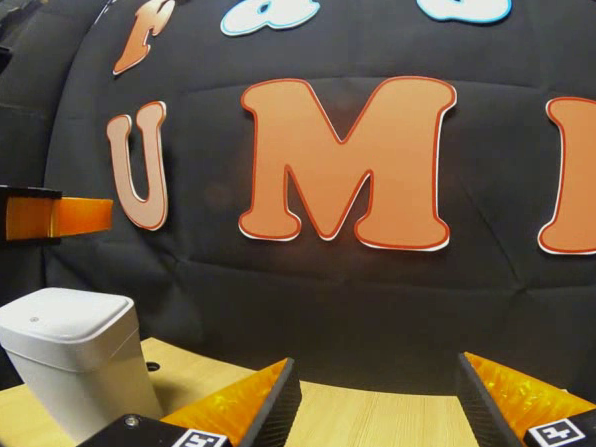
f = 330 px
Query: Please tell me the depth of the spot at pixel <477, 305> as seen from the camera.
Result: 19.1 in
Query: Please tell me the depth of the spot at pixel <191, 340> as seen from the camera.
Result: 29.5 in
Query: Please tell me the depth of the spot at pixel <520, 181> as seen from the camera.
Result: 16.7 in
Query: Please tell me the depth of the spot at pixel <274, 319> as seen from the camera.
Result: 25.1 in
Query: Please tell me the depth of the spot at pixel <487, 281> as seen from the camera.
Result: 18.5 in
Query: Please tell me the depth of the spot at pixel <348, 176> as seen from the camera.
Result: 20.3 in
